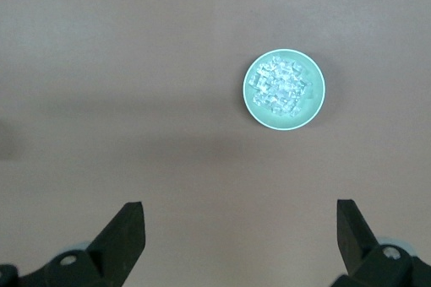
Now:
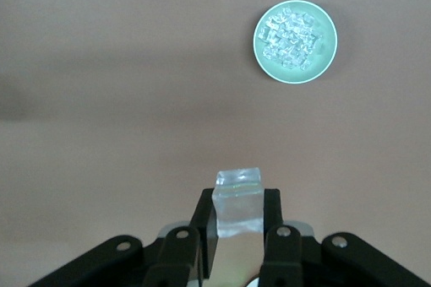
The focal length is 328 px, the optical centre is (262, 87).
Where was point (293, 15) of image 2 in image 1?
[282, 63]
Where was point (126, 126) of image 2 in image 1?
[114, 168]
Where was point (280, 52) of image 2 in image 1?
[269, 99]
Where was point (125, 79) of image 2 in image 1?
[117, 121]
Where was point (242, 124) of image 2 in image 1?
[230, 170]
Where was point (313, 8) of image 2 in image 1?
[302, 57]
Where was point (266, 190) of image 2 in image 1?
on the gripper
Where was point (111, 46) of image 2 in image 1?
[105, 88]
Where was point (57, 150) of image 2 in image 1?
[42, 192]
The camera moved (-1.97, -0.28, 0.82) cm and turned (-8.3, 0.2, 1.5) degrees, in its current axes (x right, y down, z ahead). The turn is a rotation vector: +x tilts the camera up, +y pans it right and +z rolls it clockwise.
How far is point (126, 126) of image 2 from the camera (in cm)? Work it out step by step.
Same point in image 1: (114, 168)
Lens distortion: small
Without the rotation = (114, 168) rotated by (8.3, -0.2, -1.5) degrees = (118, 123)
Shift in x = 118 - 126 = -8 px, too small to triangulate
Estimated depth ~ 62.3 cm
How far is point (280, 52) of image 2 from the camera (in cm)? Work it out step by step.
Same point in image 1: (269, 99)
Lens distortion: small
Without the rotation = (269, 99) rotated by (8.3, -0.2, -1.5) degrees = (268, 51)
Shift in x = 268 - 280 = -12 px
Pixels from centre = 268 - 262 = 6 px
Depth = (focal length * move right - pixels from centre * move ahead) / shift = (328 * (-1.97) - 6 * 0.82) / (-12) = (-646.16 - 4.92) / (-12) = -651.08 / (-12) = 54.3 cm
